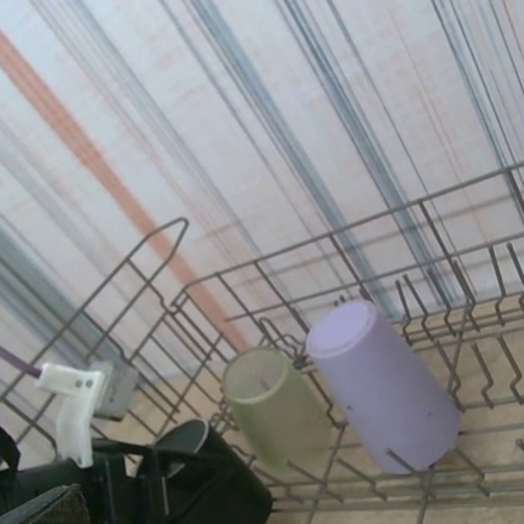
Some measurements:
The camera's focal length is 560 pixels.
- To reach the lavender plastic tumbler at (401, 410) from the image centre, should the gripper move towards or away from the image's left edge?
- Away from
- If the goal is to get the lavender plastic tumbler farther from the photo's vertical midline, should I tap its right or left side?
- Left
